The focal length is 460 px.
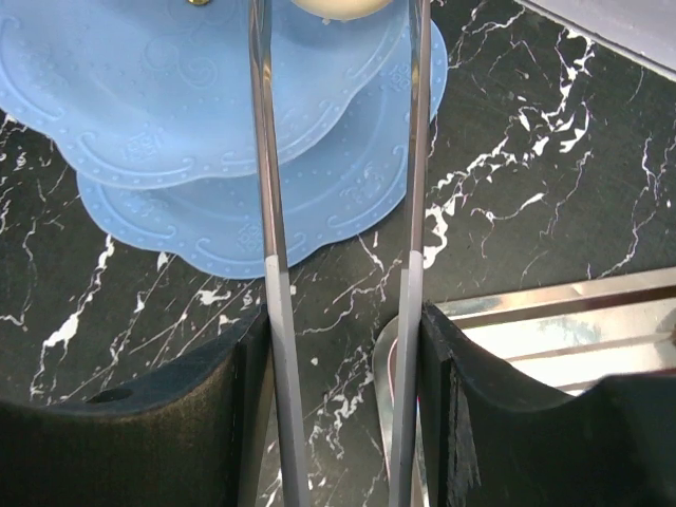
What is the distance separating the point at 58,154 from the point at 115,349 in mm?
142

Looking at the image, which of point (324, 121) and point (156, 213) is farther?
point (156, 213)

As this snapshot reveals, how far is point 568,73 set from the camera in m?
0.31

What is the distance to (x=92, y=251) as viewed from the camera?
32.2 centimetres

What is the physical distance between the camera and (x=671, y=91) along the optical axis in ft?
0.98

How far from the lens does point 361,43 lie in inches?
7.86

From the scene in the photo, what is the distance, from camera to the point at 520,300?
0.922 ft

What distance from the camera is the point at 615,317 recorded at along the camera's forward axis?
11.10 inches

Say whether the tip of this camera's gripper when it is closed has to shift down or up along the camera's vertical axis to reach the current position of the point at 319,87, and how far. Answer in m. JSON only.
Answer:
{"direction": "up", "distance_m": 0.092}

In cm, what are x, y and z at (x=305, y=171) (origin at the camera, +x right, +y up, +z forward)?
(-2.1, 5.4, 30.7)

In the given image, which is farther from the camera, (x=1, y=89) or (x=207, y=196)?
(x=207, y=196)

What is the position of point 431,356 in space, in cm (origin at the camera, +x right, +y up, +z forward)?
(2.2, -2.4, 10.4)

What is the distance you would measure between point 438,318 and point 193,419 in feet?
0.23

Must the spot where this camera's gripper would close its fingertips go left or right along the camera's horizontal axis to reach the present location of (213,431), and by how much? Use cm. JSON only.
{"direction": "left", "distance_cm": 2.5}

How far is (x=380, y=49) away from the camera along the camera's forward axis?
7.75 inches

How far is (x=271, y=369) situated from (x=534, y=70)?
0.939ft

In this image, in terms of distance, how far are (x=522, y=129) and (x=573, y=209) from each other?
0.06m

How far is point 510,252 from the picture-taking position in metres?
0.29

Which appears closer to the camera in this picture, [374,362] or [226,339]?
[226,339]

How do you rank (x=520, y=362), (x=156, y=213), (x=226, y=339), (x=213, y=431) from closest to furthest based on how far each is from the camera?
(x=213, y=431) < (x=226, y=339) < (x=520, y=362) < (x=156, y=213)

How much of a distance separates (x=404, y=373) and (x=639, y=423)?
9.6 cm

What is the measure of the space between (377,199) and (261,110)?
0.16 metres

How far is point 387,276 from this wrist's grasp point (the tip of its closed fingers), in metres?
0.15

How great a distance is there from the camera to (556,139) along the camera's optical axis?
301mm

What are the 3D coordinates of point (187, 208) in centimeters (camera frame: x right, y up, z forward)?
(-9.9, 3.0, 31.0)

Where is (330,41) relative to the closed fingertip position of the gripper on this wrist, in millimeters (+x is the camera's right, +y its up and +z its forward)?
(-6, 114, 56)

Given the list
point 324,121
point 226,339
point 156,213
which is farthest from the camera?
point 156,213
